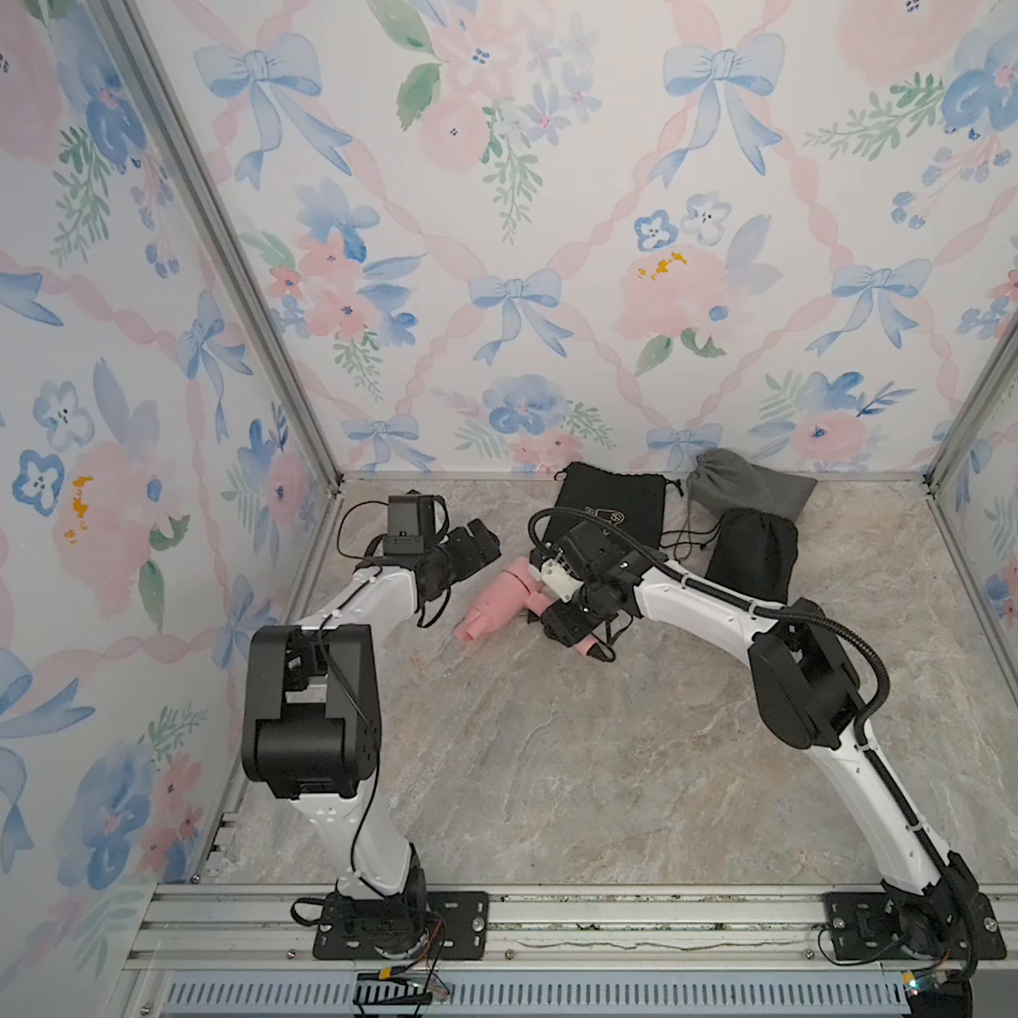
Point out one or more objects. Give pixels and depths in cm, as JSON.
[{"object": "grey drawstring pouch", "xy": [721, 480], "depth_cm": 112.7}]
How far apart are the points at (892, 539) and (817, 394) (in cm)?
29.2
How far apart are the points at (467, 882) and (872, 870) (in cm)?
51.1
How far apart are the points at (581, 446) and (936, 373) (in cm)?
63.5
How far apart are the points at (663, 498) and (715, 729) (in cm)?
44.6
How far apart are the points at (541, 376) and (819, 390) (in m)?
0.488
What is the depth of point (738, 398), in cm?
113.1
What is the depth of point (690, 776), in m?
0.873
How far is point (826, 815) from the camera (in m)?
0.842
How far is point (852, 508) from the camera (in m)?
1.192
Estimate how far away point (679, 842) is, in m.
0.821
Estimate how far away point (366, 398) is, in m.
1.120
